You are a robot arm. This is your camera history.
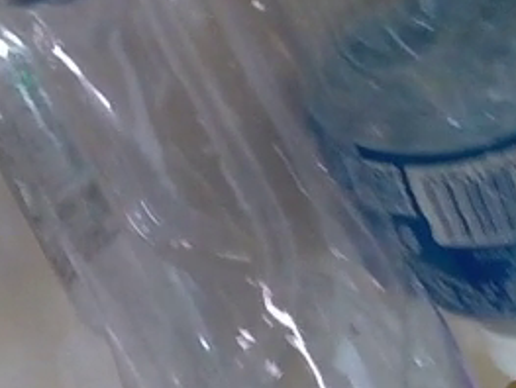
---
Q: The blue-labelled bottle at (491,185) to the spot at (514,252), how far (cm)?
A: About 1.6 centimeters
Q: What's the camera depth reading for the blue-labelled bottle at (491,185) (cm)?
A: About 13.6 centimeters
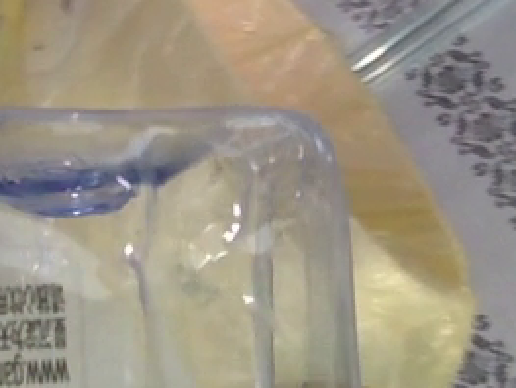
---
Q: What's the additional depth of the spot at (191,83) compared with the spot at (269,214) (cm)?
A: About 20.7 centimeters
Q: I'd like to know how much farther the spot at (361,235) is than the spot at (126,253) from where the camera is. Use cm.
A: About 23.2 centimeters
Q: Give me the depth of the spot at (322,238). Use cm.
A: About 7.1 centimeters
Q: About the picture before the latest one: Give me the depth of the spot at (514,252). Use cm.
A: About 14.5 centimeters
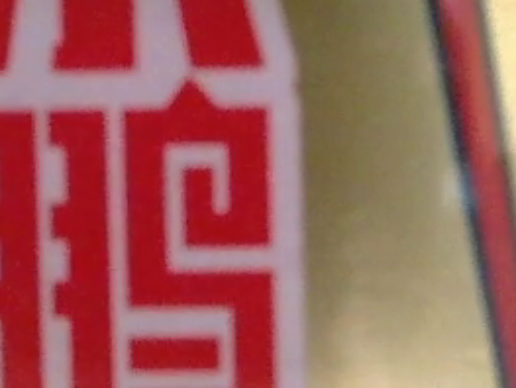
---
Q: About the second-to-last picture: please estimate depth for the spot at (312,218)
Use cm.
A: About 7.0 centimeters
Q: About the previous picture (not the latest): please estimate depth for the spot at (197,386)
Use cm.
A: About 6.4 centimeters
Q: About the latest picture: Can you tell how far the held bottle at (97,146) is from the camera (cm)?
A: About 4.6 centimeters
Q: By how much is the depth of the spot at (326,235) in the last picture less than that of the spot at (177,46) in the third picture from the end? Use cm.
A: 11.7 centimeters
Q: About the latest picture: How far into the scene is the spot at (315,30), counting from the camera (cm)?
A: About 4.8 centimeters
